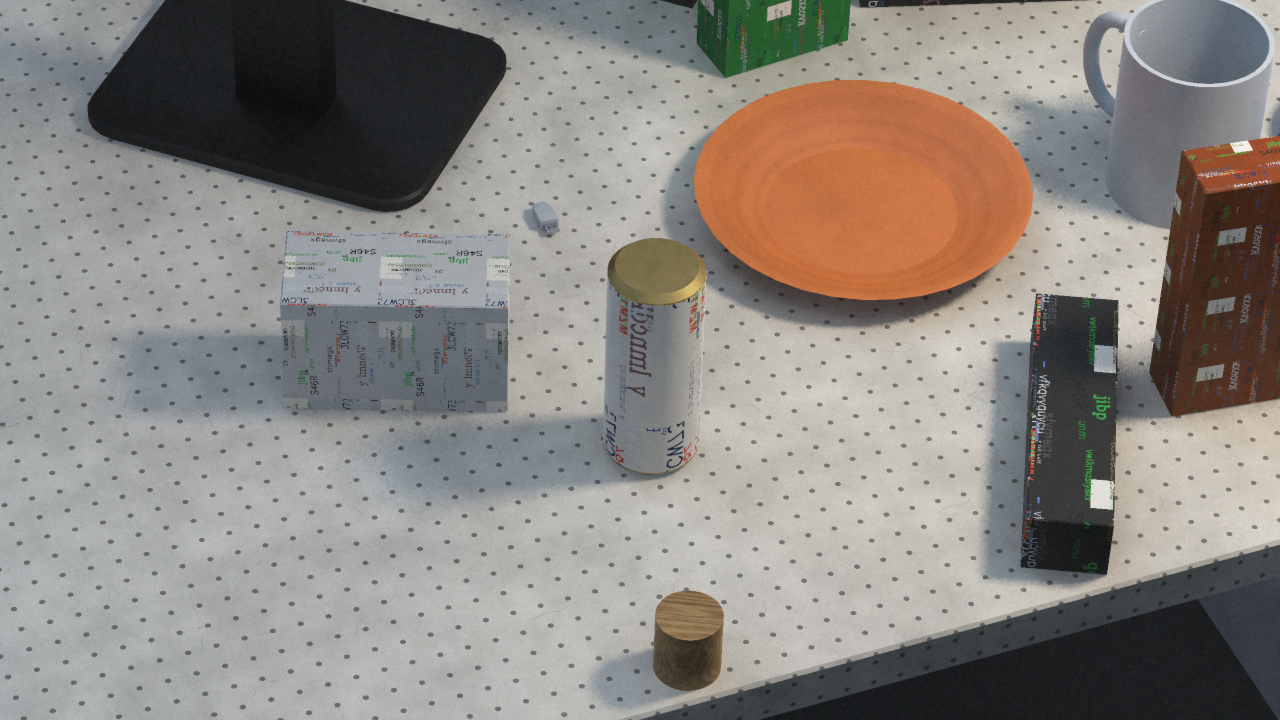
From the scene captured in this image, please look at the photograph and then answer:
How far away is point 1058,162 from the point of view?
249.8 cm

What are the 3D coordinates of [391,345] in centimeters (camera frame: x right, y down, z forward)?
(-13.7, -0.8, 229.1)

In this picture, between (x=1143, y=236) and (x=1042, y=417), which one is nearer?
(x=1042, y=417)

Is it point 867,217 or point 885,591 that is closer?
point 885,591

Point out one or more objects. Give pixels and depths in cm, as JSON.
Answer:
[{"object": "can", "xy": [653, 355], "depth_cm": 222.7}, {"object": "box", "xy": [1070, 435], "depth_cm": 226.8}]

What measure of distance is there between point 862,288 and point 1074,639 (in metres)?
1.17

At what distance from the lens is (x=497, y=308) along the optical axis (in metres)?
2.27

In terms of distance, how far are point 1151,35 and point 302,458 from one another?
569 mm

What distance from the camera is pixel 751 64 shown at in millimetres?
2551

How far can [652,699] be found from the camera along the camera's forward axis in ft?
7.12

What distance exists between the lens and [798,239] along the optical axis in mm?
2434

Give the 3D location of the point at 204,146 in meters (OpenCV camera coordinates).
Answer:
(-0.259, -0.127, 2.474)

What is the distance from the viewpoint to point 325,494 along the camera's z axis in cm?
227.5

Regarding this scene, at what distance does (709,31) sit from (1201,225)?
1.391 ft

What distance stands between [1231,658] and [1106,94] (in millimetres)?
1097

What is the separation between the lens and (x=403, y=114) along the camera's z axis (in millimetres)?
2500

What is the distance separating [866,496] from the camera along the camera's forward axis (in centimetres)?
228.4
